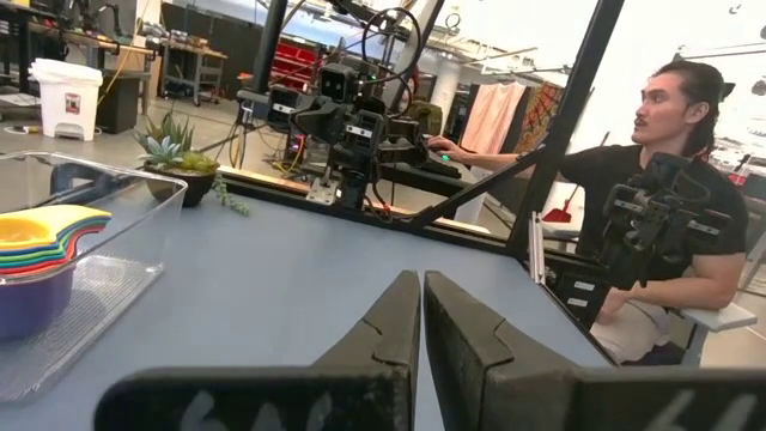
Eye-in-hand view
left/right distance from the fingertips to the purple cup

left by 9.1 inches

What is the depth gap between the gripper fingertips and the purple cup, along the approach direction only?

4.3 inches

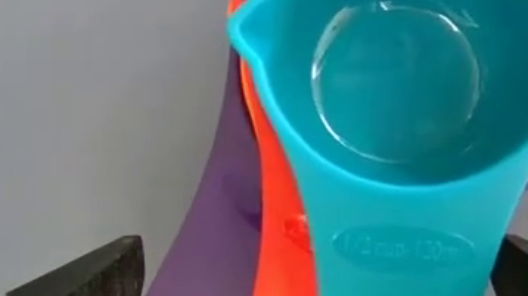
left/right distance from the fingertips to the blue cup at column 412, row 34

right by 0.8 inches

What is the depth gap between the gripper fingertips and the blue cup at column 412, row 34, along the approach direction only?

1.0 inches

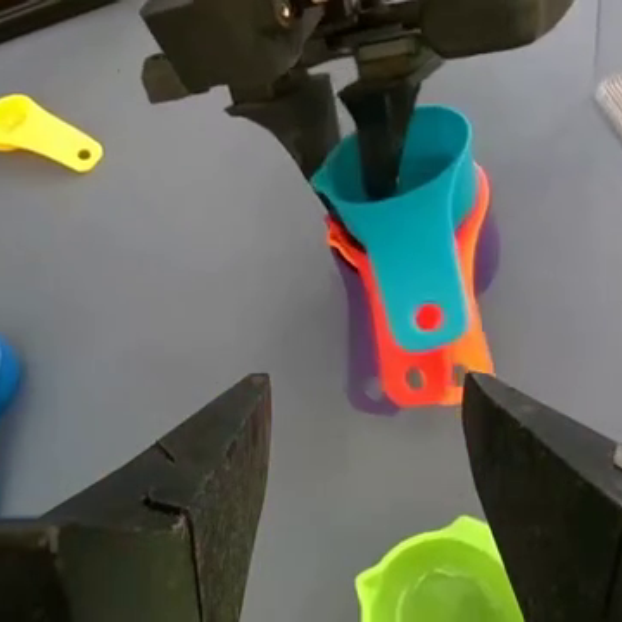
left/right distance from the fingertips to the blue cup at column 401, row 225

right by 0.8 inches

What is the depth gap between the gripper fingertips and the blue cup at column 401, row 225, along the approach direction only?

5.5 inches

